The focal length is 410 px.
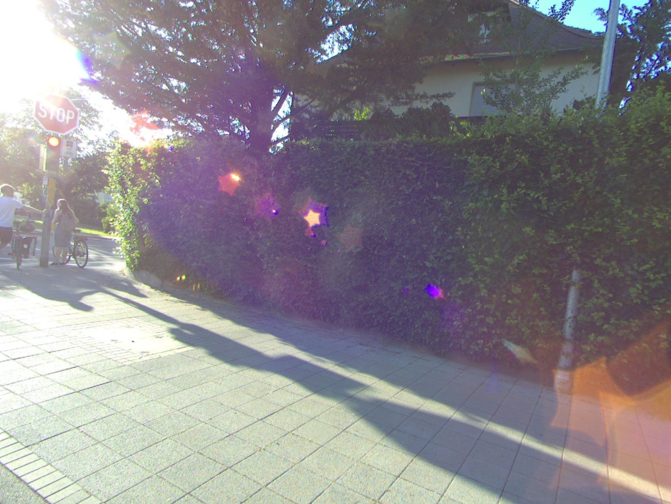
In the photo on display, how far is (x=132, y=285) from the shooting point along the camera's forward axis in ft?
29.9

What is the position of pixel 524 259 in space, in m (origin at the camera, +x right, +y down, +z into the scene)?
(2.22, 0.08, 4.76)

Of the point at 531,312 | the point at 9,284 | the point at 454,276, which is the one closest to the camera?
the point at 531,312

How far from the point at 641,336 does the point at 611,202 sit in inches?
55.5

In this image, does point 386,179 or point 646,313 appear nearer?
point 646,313

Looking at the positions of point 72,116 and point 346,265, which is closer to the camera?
point 346,265

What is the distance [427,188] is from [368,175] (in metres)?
0.92

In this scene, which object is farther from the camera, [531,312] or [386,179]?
[386,179]

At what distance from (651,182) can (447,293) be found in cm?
251

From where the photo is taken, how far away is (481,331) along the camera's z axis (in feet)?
16.8

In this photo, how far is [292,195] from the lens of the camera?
6.66 metres

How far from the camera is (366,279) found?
613 centimetres

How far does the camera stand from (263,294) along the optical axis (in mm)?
7344

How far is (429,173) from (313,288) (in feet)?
8.06

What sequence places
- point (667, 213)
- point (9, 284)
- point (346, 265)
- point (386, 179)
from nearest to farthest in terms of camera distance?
point (667, 213) → point (386, 179) → point (346, 265) → point (9, 284)

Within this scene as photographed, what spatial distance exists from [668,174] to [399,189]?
9.86 feet

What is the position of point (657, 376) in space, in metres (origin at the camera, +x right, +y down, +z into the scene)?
(3.49, 1.30, 4.30)

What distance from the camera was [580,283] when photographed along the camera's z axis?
4.57 metres

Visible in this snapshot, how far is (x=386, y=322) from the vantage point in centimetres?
598

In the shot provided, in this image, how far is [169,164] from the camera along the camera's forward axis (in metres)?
8.10

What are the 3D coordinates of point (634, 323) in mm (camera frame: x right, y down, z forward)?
(3200, 733, 4269)

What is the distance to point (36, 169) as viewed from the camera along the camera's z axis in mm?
30307

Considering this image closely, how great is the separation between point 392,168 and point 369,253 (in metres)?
1.20
